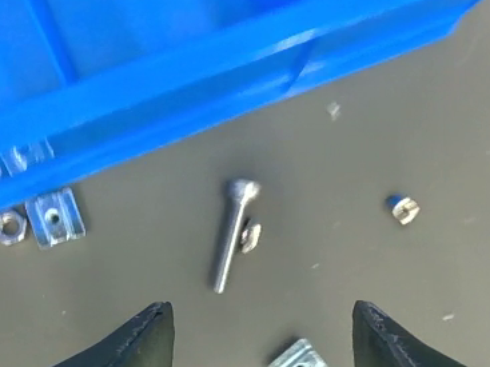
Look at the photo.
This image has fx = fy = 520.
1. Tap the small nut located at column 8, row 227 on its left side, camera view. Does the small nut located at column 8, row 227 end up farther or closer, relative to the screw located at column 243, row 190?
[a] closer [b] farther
[a]
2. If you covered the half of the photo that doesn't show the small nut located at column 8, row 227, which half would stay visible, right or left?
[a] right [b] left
[b]
